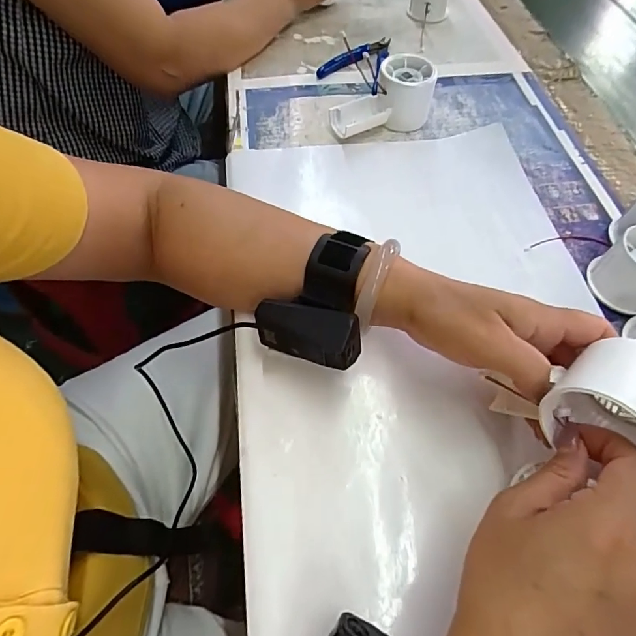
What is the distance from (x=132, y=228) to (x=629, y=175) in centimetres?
47.4

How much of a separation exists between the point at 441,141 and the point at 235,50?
267 millimetres

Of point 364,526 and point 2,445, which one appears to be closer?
point 2,445

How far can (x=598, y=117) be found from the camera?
469mm

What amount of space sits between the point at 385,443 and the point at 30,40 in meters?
0.529

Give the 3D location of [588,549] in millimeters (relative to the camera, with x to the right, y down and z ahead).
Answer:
(107, 90, 178)

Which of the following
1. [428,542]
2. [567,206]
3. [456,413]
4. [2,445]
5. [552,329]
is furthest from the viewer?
[567,206]

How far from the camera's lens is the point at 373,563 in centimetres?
27.1

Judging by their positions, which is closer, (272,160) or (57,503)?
(57,503)

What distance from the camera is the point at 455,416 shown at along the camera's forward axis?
31.1 cm

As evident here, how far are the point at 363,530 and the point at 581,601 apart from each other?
12.8 centimetres

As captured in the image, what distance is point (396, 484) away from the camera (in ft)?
0.959

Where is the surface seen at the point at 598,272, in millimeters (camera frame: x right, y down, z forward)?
(234, -39, 352)

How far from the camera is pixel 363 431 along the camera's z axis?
12.07 inches

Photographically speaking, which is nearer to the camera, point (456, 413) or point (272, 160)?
point (456, 413)

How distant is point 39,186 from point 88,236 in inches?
2.05

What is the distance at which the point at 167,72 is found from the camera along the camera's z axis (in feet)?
1.499

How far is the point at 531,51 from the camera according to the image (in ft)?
1.746

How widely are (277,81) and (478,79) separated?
24.5 cm

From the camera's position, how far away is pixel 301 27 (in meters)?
0.552

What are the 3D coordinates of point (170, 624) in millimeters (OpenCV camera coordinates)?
(-122, 255, 414)

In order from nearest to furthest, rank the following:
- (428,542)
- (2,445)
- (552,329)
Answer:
(2,445), (552,329), (428,542)

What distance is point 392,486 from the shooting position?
0.956ft
